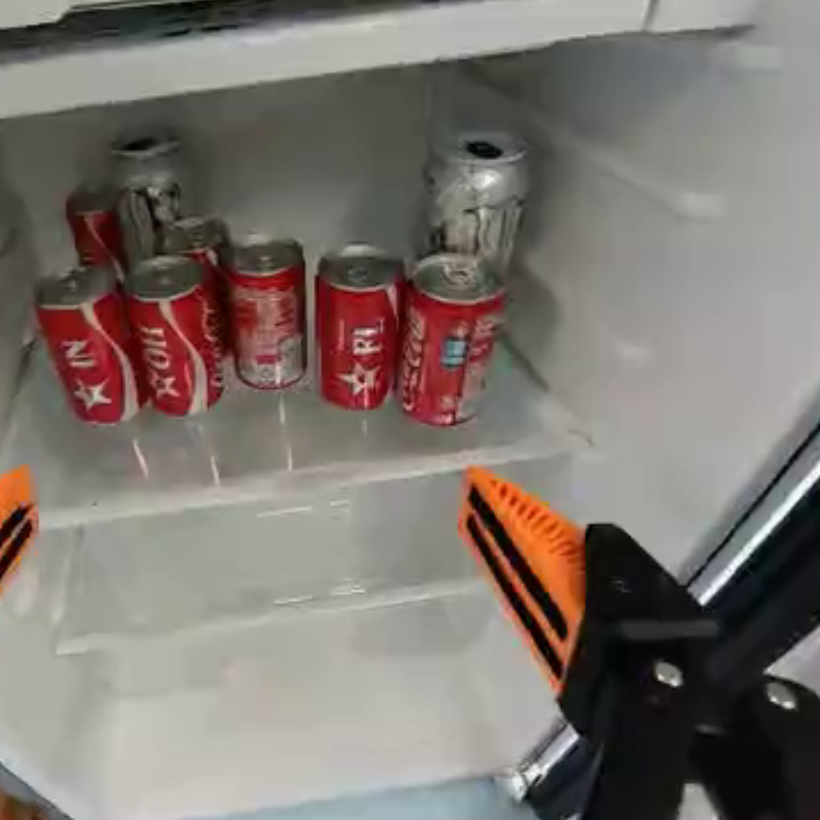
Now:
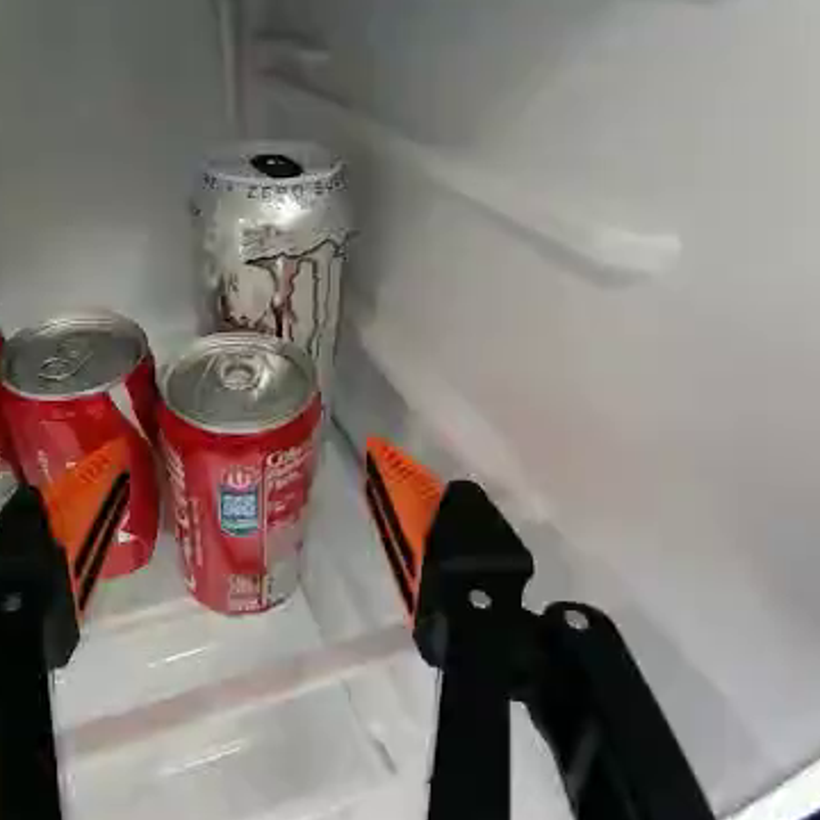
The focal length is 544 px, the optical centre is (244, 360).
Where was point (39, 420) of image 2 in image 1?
[343, 302]
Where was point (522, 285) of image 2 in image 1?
[638, 223]
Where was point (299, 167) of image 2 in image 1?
[499, 151]
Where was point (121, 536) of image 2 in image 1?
[375, 371]
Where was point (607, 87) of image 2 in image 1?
[688, 120]
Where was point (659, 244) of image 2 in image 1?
[708, 200]
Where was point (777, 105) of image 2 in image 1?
[758, 138]
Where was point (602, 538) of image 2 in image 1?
[673, 362]
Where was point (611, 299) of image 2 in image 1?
[684, 229]
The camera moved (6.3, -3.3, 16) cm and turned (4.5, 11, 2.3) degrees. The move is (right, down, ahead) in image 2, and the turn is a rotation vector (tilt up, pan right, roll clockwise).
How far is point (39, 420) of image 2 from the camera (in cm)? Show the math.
Match in image 1: (343, 302)
Lens distortion: small
With the camera's turn undone = (343, 302) rotated by (-4.5, -11, -2.3) degrees = (236, 344)
Disparity in x = 236 - 39 = 197 px
Pixels from centre = 236 - 244 = -8 px
Depth = (focal length * move right - pixels from centre * move ahead) / disparity = (544 * 6.3 - (-8) * 16) / 197 = (3427.2 - (-128)) / 197 = 3555.2 / 197 = 18.0 cm
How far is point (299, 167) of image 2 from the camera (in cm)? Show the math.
Match in image 1: (499, 151)
Lens distortion: small
With the camera's turn undone = (499, 151) rotated by (-4.5, -11, -2.3) degrees = (369, 203)
Disparity in x = 369 - 299 = 70 px
Pixels from centre = 369 - 244 = 125 px
Depth = (focal length * move right - pixels from centre * move ahead) / disparity = (544 * 6.3 - 125 * 16) / 70 = (3427.2 - 2000) / 70 = 1427.2 / 70 = 20.4 cm
